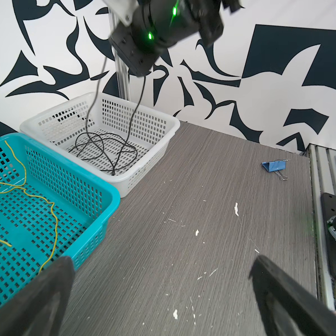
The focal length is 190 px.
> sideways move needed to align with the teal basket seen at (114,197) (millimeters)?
75 mm left.
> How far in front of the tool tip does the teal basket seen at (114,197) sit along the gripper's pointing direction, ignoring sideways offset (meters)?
Approximately 0.197 m.
